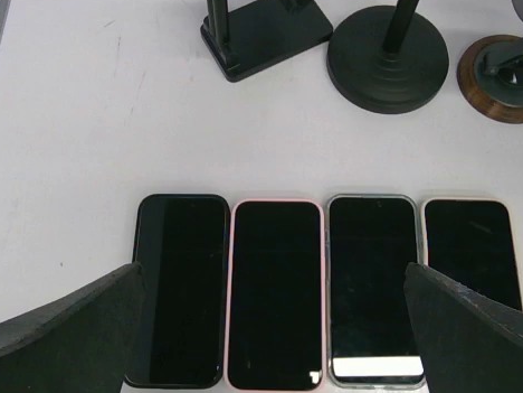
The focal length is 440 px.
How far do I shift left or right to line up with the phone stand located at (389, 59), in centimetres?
10.2 cm right, roughly.
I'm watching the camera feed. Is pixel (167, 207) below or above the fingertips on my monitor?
In the picture, pixel (167, 207) is above the fingertips.
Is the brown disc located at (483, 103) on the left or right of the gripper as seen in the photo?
right
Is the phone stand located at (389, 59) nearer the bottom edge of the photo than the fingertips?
No.
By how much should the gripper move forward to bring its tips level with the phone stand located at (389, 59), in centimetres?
Approximately 28.3 cm.
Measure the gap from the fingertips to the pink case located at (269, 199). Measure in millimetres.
It measures 218 mm.
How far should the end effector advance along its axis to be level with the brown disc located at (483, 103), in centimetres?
Looks like 25.1 cm.
